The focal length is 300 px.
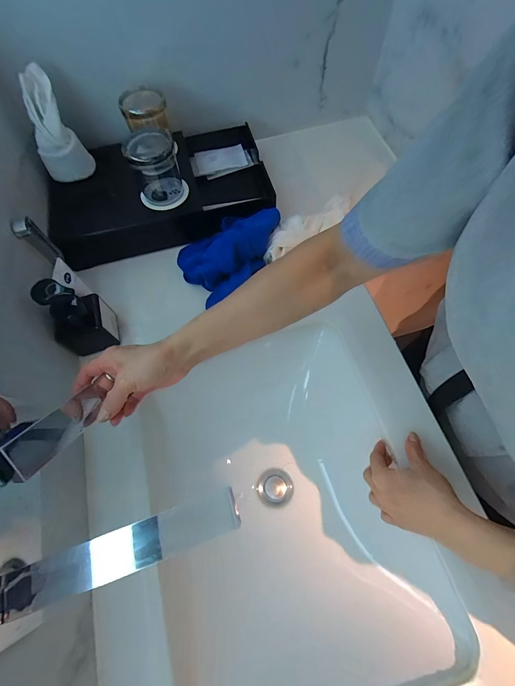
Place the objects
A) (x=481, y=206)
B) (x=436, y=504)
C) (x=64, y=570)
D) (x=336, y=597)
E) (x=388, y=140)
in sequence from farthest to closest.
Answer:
(x=388, y=140) → (x=336, y=597) → (x=436, y=504) → (x=64, y=570) → (x=481, y=206)

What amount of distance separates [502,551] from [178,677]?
41.4 centimetres

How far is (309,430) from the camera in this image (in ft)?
1.842

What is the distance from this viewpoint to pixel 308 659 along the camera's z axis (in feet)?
1.263

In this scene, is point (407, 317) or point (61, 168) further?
point (407, 317)

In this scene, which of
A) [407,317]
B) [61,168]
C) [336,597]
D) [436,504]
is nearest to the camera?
[436,504]

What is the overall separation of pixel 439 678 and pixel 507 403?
34.8cm

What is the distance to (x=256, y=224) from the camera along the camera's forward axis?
0.514 metres

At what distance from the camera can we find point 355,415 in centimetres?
54.5

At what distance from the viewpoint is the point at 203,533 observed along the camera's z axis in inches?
10.26

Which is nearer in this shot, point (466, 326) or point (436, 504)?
point (466, 326)

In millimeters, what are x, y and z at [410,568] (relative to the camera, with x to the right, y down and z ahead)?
(222, 329, 433)

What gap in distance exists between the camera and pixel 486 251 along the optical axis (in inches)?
8.35

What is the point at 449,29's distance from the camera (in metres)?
0.468

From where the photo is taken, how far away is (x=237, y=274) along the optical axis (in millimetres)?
492

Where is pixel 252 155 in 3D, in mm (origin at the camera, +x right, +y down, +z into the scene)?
(-11, -416, 657)

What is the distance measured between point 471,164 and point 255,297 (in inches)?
8.02

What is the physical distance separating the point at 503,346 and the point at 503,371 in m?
0.020

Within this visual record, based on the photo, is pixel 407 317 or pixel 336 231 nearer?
pixel 336 231

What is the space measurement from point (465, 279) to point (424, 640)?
1.468 ft

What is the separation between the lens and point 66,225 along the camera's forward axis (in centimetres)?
48.7

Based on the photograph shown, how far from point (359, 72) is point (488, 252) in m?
0.673

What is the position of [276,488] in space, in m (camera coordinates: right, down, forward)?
(0.034, 0.264, 0.538)
